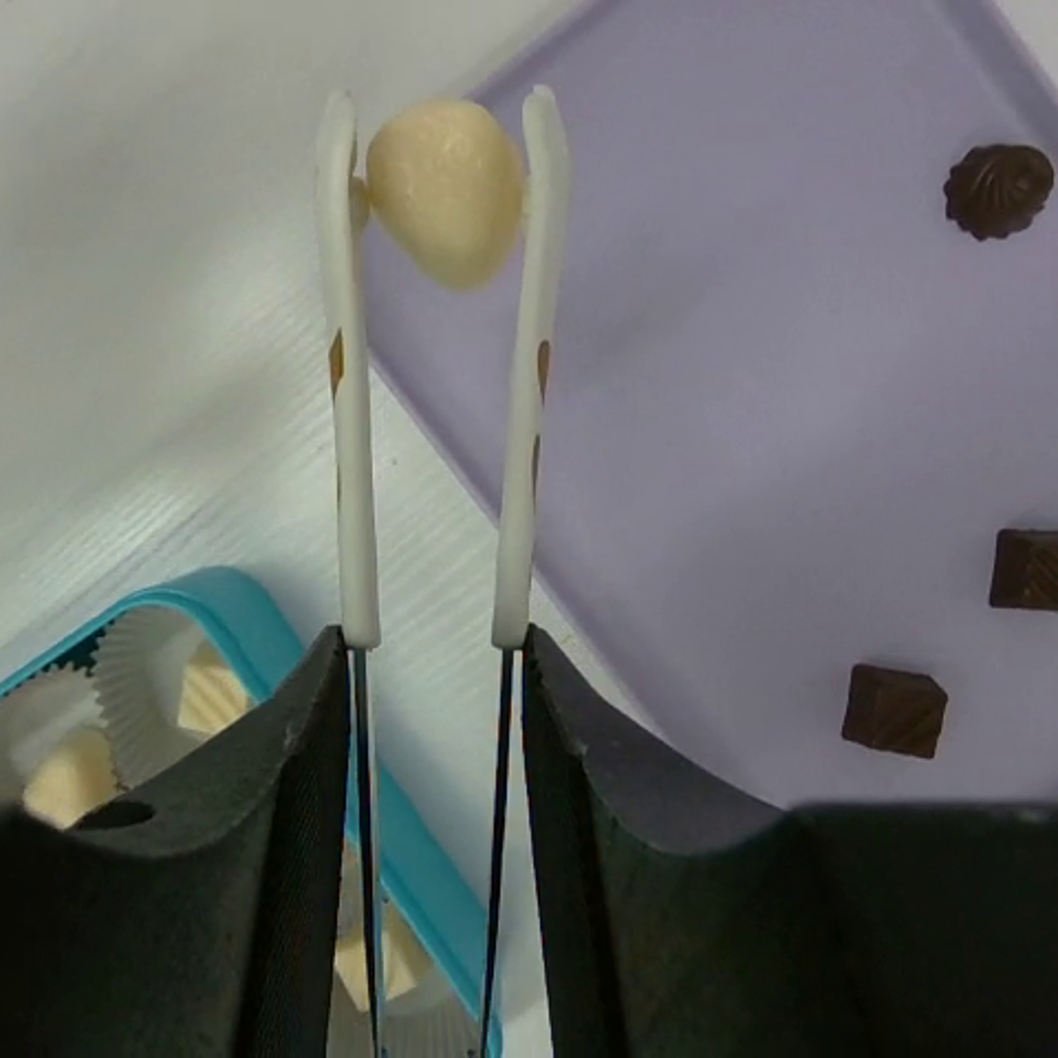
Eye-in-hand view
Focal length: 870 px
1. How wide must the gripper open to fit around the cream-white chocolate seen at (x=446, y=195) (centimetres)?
Roughly 3.1cm.
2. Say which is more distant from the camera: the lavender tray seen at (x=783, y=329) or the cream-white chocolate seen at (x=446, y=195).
The lavender tray, it's more distant.
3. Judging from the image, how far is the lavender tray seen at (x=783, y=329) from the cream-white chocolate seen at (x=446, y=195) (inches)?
Roughly 6.9in in a straight line.
